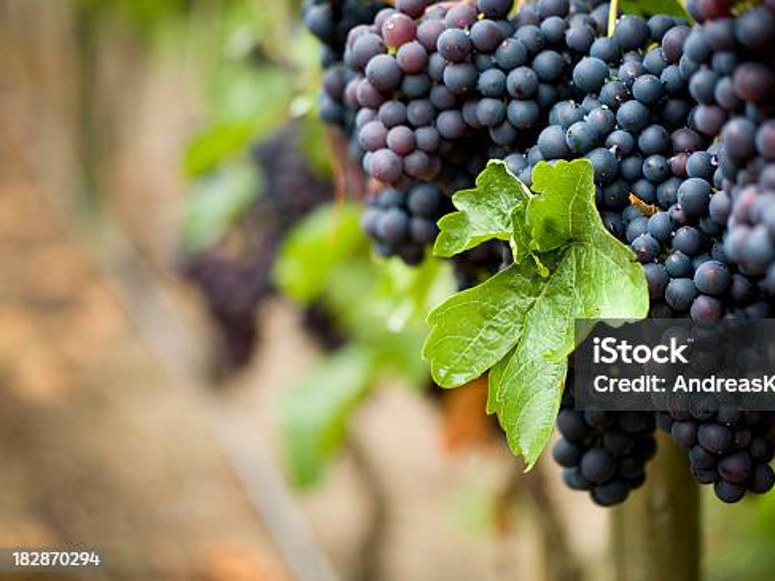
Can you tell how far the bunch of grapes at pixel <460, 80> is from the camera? 56.3 cm
